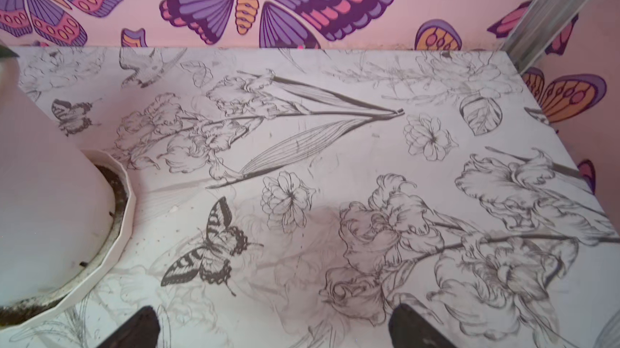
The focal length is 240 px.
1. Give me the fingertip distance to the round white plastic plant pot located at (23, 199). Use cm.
Approx. 17 cm.
